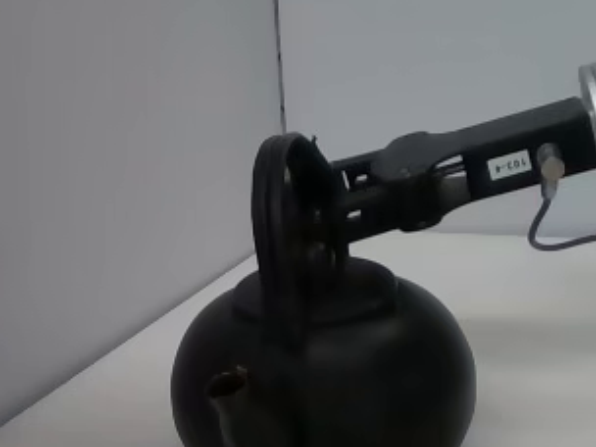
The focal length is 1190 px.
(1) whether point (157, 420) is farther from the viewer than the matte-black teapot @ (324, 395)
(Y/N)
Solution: Y
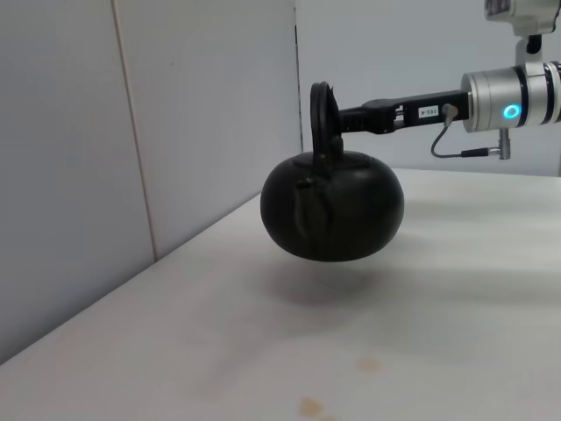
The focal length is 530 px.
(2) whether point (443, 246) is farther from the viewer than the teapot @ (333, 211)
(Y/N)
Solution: Y
